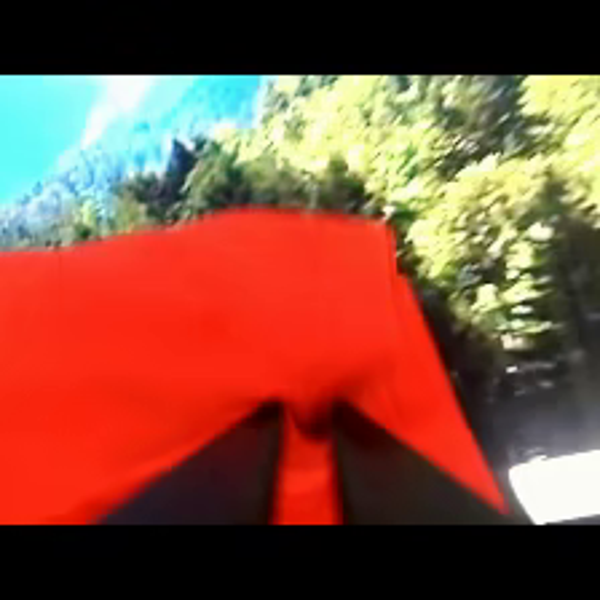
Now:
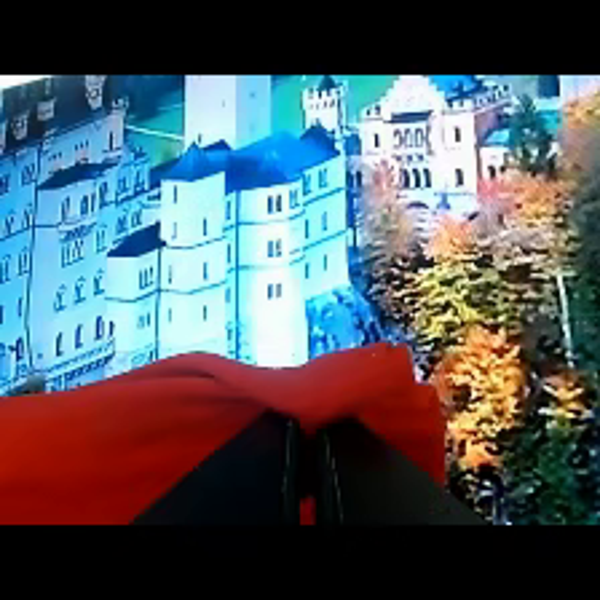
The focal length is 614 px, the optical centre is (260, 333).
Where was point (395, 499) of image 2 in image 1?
on the gripper
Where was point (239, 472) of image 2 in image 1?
on the gripper
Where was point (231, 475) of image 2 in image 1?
on the gripper
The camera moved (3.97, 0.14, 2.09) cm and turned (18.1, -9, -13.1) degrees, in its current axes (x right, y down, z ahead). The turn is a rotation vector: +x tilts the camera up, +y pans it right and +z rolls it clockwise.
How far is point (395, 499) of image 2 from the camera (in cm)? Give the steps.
In image 1: it moves with the camera, so can't triangulate
Depth ≈ 11.0 cm
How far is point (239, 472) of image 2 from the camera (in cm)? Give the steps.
In image 1: it moves with the camera, so can't triangulate
Depth ≈ 11.9 cm
